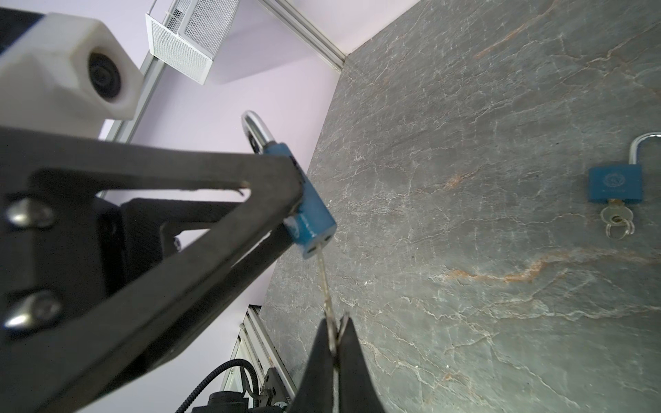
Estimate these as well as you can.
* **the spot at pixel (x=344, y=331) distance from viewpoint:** 82 mm.
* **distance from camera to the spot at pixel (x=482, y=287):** 217 mm.
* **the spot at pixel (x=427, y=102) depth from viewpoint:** 354 mm.
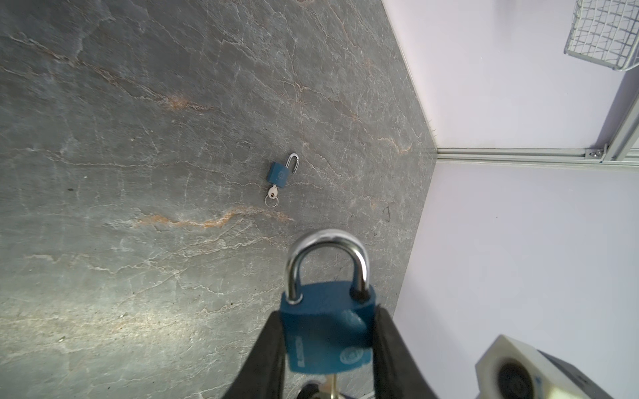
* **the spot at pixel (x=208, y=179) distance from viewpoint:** 230 mm.
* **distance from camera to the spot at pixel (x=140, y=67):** 180 mm.
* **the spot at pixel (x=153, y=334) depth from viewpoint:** 212 mm.
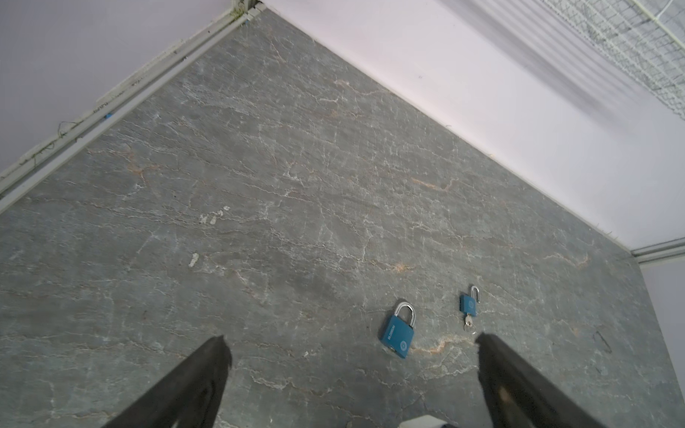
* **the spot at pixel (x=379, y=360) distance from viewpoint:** 317 mm.
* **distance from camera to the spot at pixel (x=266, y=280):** 306 mm.
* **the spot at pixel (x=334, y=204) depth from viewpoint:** 384 mm.
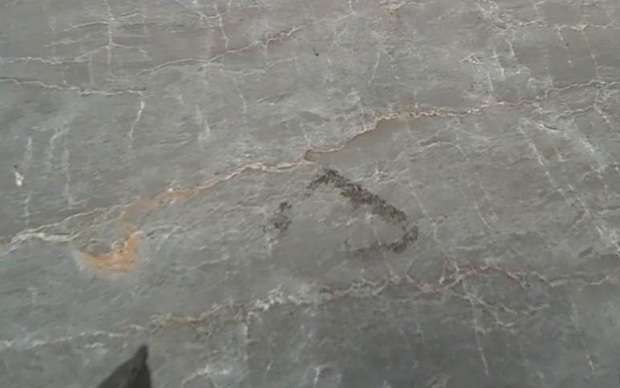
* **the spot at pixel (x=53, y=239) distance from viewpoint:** 197 mm.
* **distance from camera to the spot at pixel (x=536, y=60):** 217 mm.
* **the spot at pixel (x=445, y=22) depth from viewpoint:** 231 mm.
